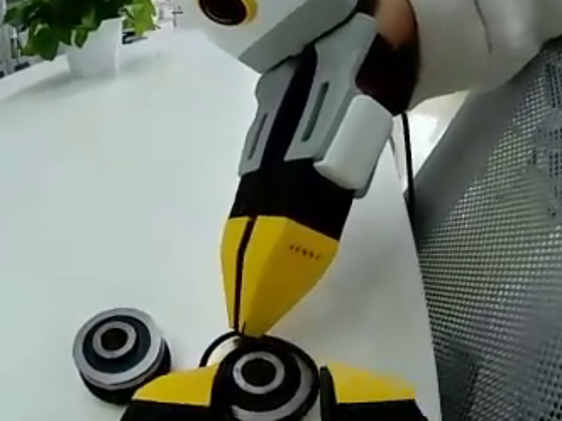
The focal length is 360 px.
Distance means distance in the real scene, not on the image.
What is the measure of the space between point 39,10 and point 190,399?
82.5 cm

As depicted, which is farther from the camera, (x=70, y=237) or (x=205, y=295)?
(x=70, y=237)

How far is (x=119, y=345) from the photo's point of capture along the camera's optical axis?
0.133 metres

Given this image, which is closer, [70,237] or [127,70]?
[70,237]

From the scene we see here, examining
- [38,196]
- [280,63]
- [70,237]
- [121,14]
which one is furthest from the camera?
[121,14]

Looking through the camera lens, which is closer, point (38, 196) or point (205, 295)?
point (205, 295)

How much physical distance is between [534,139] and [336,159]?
160 mm

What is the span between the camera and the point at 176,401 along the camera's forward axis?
82 millimetres

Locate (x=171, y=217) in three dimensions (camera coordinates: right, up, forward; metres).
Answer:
(-0.077, -0.005, 0.245)

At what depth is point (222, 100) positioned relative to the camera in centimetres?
48.3

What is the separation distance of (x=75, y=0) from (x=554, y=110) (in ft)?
2.673

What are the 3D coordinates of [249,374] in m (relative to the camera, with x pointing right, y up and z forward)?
(-0.012, -0.063, 0.127)

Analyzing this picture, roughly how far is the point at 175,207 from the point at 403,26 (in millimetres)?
194

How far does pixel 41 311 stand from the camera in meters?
0.164

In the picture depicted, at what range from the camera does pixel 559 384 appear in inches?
4.57

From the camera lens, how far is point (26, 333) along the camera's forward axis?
14.9cm

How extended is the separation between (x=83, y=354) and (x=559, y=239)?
0.238 meters

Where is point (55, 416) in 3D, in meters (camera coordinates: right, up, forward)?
(-0.100, -0.091, 0.115)

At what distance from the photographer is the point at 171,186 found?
0.920 feet

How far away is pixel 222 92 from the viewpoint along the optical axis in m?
0.521

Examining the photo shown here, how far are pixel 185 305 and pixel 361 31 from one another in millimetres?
155

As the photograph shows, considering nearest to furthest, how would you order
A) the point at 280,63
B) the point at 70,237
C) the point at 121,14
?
1. the point at 280,63
2. the point at 70,237
3. the point at 121,14

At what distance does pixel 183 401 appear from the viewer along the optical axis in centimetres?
8.2
